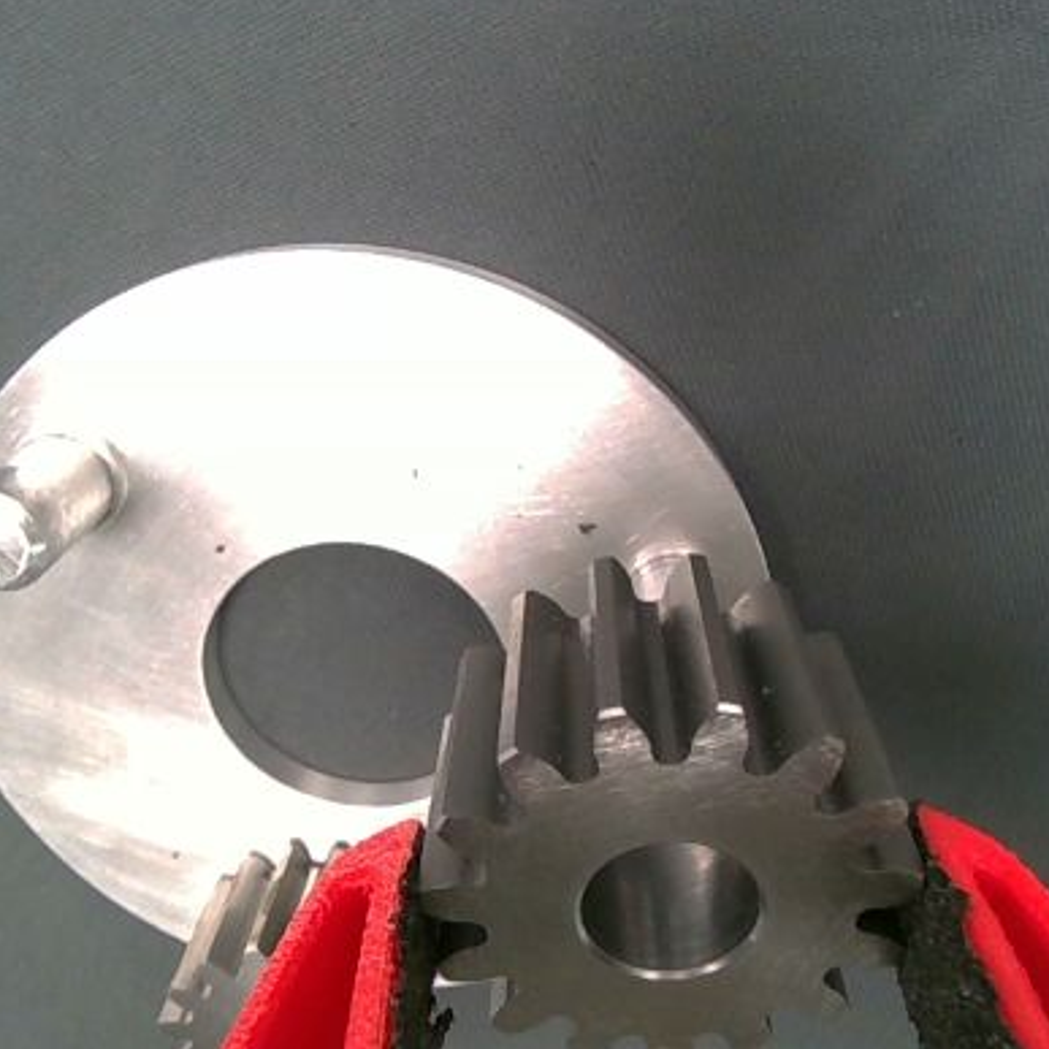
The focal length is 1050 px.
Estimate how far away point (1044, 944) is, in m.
0.074
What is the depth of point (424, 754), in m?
0.181
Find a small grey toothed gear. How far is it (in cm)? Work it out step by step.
Position in the image: (665, 814)
Edges: (429, 908), (870, 728)
Size in pixels = √((870 − 429)² + (908 − 728)²) = 476 px
Actual size ≈ 3.9 cm
Distance = focal length × actual size / size in pixels = 1050 × 3.9 / 476 = 8.6 cm
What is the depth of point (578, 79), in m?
0.136
